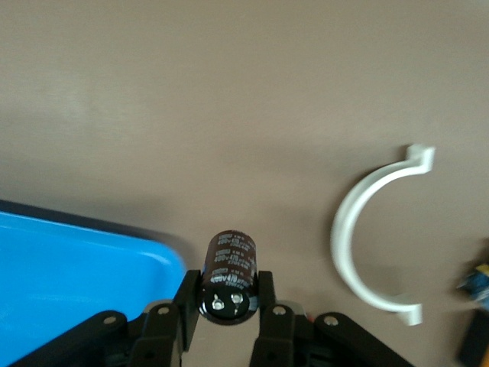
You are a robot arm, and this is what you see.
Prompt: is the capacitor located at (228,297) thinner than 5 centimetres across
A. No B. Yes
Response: B. Yes

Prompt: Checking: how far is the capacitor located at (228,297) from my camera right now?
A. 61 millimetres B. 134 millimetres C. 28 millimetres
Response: B. 134 millimetres

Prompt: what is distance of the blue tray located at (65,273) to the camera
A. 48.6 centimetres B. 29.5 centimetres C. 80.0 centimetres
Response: B. 29.5 centimetres

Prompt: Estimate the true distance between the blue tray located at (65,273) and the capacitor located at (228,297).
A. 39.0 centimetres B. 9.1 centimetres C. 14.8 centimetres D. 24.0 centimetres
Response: D. 24.0 centimetres

